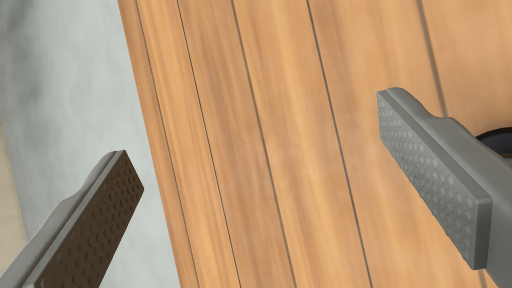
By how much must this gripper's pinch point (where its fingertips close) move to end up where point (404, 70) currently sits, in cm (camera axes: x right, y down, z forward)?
(14.3, -7.0, 18.5)

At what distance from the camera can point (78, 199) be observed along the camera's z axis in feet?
0.382

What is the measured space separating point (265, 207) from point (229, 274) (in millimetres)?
150

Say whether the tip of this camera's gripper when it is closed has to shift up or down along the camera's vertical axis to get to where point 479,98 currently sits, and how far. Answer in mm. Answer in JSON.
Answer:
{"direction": "up", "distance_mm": 39}

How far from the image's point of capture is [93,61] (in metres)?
2.491

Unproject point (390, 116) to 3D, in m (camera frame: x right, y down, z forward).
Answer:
(0.047, -0.010, 0.122)

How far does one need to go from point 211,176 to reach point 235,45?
0.203 m

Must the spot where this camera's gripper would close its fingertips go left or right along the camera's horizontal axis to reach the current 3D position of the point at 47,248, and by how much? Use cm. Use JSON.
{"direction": "left", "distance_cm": 5.7}

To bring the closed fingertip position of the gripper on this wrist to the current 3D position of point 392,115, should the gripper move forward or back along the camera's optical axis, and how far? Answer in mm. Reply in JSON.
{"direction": "back", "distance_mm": 25}

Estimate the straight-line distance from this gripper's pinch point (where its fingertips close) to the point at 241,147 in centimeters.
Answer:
34.5

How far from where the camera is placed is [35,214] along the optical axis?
3.985m

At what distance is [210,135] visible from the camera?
0.532 m

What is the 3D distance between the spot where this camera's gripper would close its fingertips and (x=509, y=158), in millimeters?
216

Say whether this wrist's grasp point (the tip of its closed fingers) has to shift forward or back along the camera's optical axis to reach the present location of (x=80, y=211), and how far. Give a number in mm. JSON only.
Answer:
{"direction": "back", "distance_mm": 35}

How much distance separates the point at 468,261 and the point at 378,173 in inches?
11.33

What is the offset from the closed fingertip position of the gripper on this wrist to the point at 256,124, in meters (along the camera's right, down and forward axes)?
(0.002, -0.026, 0.320)

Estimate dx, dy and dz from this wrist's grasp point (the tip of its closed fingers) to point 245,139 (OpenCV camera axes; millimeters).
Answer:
(-13, -6, 337)

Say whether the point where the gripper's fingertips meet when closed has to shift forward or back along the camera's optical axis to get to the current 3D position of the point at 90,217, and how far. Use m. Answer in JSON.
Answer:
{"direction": "back", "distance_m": 0.033}

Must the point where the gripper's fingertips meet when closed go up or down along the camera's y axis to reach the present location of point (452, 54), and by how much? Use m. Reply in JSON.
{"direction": "up", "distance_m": 0.078}

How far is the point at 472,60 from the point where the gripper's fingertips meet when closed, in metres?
0.247
